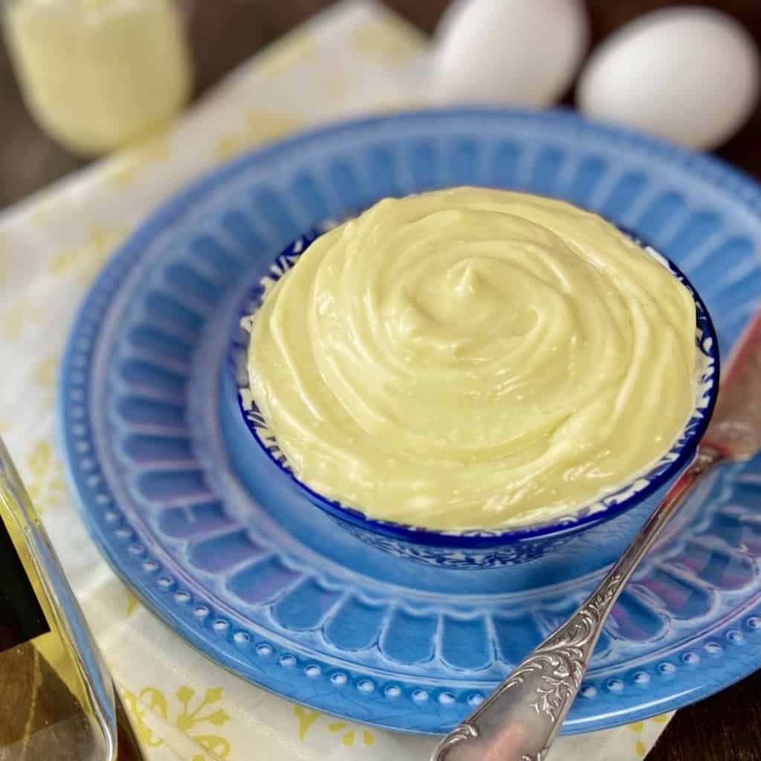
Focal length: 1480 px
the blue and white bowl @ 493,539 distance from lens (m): 0.34
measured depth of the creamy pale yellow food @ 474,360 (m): 0.36
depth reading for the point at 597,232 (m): 0.39
